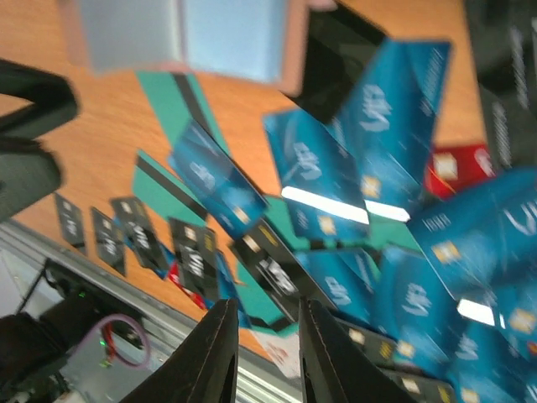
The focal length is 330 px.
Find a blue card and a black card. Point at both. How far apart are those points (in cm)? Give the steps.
Blue card: pixel (202, 164), depth: about 24.9 cm
Black card: pixel (70, 214), depth: about 41.2 cm
Gap across the image: about 20.4 cm
Depth gap = 41.2 - 24.9 = 16.3 cm
Total distance = sqrt(gap across the image^2 + depth gap^2) = sqrt(20.4^2 + 16.3^2) = 26.1 cm
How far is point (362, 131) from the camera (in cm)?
17.5
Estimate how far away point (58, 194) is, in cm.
40.5
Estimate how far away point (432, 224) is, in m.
0.174
